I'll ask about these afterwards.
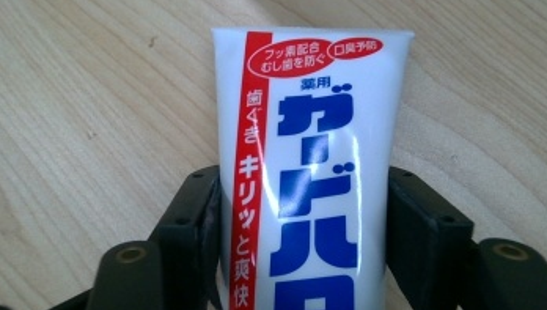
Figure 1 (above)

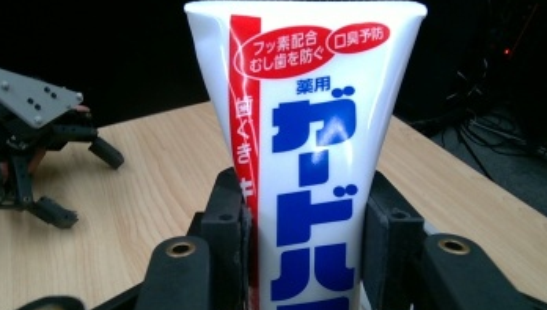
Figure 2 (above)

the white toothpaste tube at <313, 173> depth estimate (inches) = 3.1
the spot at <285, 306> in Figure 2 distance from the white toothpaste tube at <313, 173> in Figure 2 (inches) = 1.3
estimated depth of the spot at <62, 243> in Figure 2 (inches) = 12.8
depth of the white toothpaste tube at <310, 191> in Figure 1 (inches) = 3.0
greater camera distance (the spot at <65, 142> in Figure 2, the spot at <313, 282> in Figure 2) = spot at <65, 142> in Figure 2
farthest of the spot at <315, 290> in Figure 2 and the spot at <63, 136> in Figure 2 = spot at <63, 136> in Figure 2
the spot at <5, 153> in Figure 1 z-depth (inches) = 4.4
